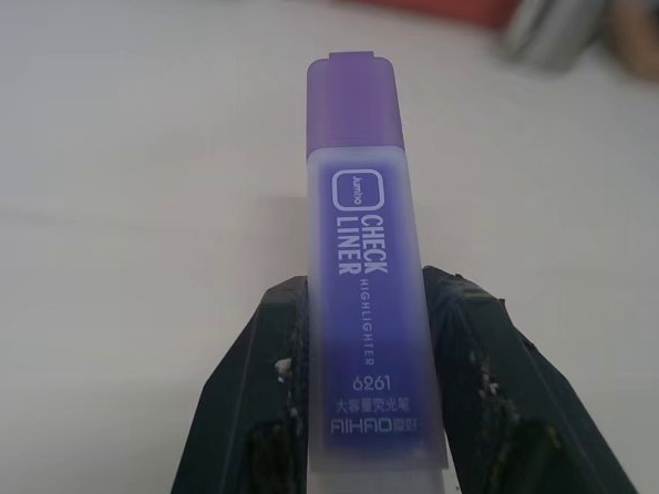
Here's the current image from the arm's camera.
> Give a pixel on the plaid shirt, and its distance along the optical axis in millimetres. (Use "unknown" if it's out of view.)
unknown
